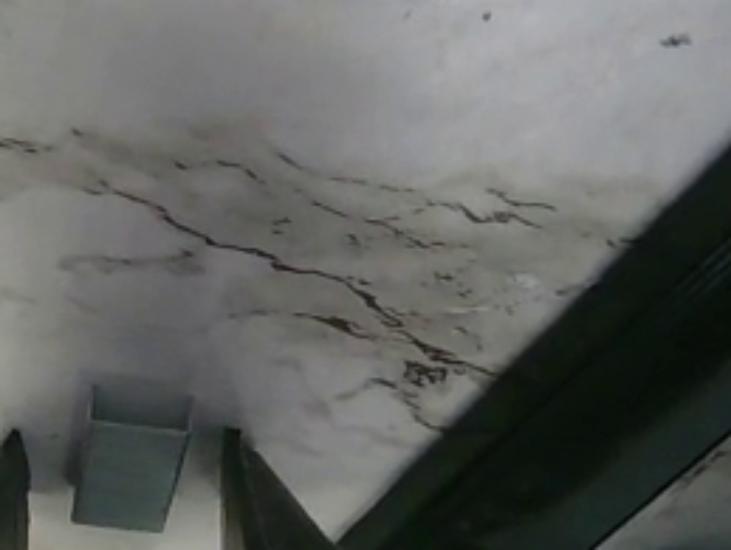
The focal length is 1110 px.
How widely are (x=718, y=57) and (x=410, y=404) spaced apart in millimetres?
55

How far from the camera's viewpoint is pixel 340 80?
108 mm

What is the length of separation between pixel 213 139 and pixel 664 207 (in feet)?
0.158

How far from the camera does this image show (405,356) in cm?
13.6

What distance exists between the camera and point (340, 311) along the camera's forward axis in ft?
0.425

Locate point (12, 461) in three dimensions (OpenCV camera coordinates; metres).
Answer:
(-0.043, 0.023, 0.132)

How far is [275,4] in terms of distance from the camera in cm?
10.1

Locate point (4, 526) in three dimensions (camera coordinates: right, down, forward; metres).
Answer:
(-0.041, 0.028, 0.120)

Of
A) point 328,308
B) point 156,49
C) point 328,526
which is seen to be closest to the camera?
point 156,49

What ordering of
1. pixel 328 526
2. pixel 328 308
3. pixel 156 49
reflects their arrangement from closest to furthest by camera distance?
pixel 156 49 → pixel 328 308 → pixel 328 526

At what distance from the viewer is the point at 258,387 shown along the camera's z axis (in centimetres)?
13.8

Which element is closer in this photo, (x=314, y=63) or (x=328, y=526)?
(x=314, y=63)

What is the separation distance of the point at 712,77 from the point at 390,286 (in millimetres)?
39

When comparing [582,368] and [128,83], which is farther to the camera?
[582,368]

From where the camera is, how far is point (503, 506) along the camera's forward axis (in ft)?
0.478

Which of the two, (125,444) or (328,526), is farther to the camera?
(328,526)

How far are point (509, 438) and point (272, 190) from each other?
4.6 centimetres

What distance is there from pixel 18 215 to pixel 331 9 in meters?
0.040

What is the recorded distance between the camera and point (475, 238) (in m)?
0.123

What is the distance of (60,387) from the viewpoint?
0.134 metres

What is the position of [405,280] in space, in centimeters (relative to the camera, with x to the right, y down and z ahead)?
(0.4, 0.1, 12.7)

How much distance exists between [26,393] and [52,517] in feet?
0.091

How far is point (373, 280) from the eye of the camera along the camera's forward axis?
126 mm
